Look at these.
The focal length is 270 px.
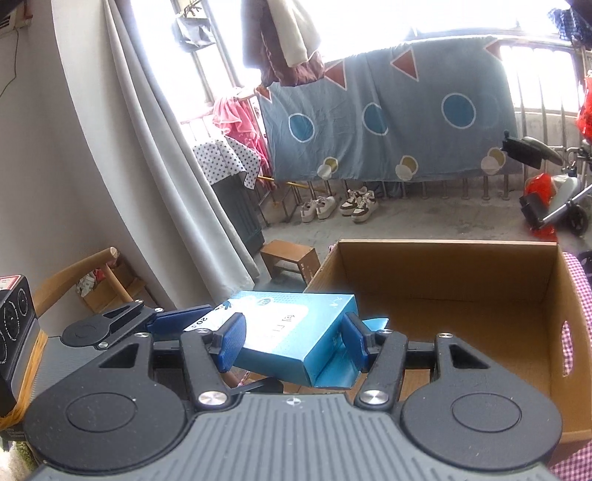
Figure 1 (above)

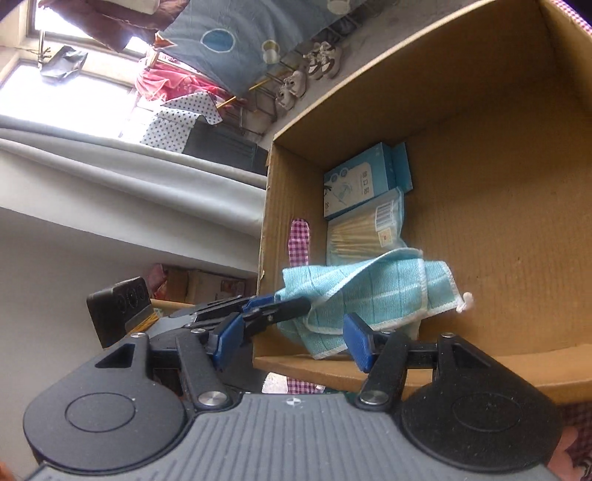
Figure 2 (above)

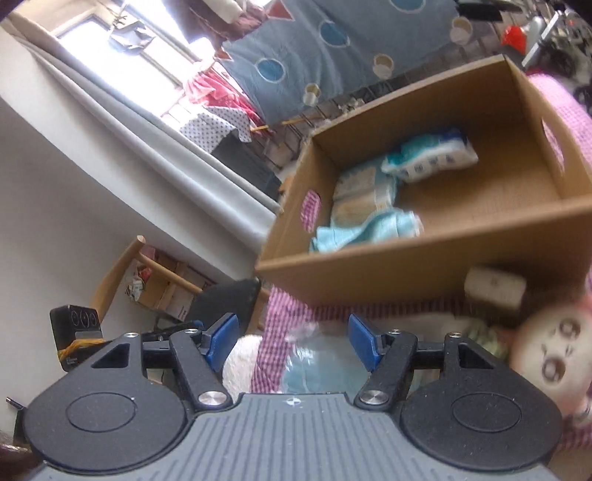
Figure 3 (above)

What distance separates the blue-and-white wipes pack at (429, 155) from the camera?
about 0.32 m
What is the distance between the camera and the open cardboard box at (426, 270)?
about 0.22 m
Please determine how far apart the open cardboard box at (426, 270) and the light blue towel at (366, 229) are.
about 0.15 m
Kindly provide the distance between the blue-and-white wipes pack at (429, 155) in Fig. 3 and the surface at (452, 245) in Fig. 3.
about 0.20 m
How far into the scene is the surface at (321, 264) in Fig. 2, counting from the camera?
about 0.35 m
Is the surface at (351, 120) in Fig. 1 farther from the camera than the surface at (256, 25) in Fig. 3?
yes
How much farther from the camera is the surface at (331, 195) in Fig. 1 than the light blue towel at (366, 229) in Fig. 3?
1.69 m
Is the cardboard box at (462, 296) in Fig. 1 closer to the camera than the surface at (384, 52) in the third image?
yes
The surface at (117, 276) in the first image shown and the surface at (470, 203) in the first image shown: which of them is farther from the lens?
the surface at (470, 203) in the first image shown
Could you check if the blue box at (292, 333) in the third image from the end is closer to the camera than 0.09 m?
no
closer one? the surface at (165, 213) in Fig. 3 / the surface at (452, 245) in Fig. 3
the surface at (452, 245) in Fig. 3
